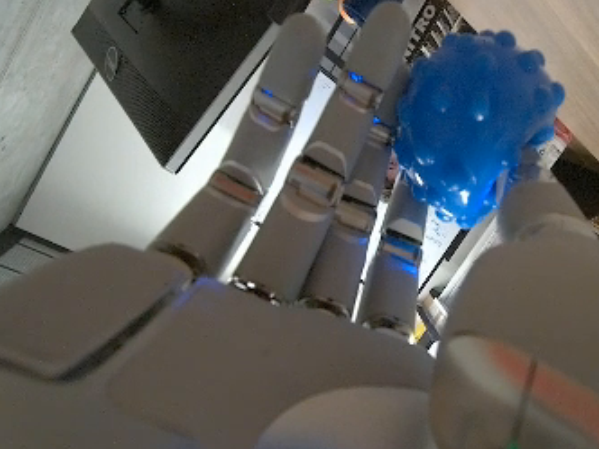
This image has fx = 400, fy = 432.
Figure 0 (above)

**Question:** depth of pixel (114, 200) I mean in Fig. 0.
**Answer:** 2.33 m.

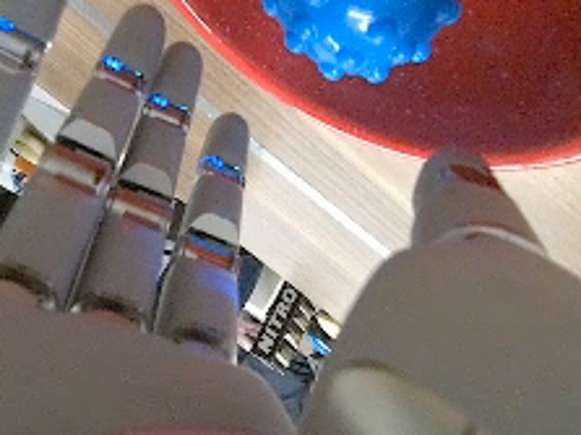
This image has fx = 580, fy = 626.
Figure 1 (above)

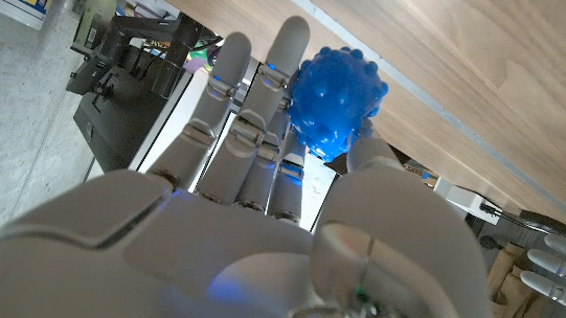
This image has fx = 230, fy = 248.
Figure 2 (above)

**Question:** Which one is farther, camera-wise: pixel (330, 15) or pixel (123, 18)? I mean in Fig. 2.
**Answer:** Pixel (123, 18).

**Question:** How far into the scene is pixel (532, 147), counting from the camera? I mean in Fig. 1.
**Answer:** 0.17 m.

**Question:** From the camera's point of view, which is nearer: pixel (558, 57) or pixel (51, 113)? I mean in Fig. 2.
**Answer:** Pixel (558, 57).

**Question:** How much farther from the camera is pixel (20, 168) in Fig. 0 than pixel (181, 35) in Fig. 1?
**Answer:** 1.66 m.

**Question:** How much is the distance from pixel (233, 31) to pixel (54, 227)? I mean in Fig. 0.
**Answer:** 1.97 m.

